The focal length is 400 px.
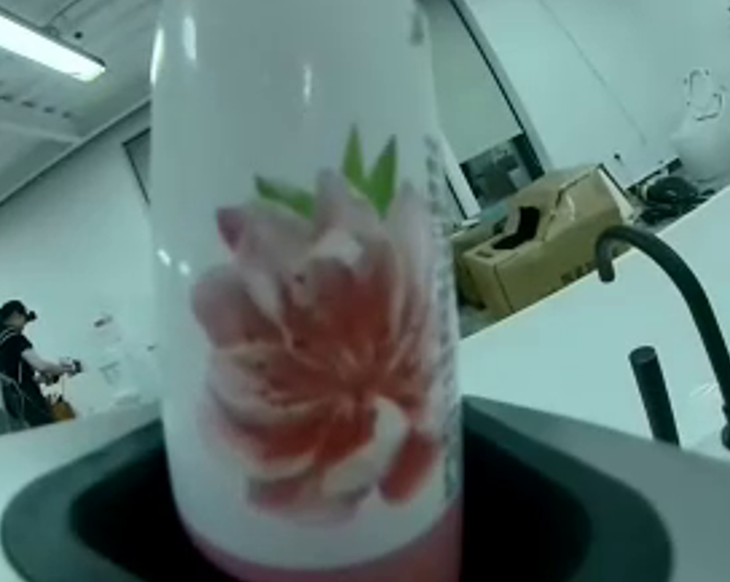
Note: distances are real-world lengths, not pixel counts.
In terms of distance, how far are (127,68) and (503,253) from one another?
331.5 cm

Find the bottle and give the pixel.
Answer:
(307,315)

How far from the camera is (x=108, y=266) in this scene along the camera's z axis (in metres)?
3.546

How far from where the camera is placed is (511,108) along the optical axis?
11.452 ft

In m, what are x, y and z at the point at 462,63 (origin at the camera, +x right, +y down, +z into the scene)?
(0.976, -2.119, 3.399)

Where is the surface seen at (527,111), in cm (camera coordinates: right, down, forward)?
(151.3, -157.3, 332.3)

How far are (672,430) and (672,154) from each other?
4167mm

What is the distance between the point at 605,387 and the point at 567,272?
1533 mm

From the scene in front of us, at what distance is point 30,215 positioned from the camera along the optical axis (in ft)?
11.240

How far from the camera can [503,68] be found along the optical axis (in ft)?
10.671

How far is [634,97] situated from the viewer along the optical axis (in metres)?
3.209

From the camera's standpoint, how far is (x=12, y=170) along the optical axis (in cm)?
315.1

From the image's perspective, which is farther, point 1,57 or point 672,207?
point 672,207

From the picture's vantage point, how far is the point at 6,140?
2695 mm

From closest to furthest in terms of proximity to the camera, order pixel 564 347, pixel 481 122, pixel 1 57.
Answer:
pixel 564 347 → pixel 1 57 → pixel 481 122

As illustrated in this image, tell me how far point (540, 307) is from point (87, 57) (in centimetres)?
282.4

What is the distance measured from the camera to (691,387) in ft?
1.867

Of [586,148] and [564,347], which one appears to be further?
[586,148]
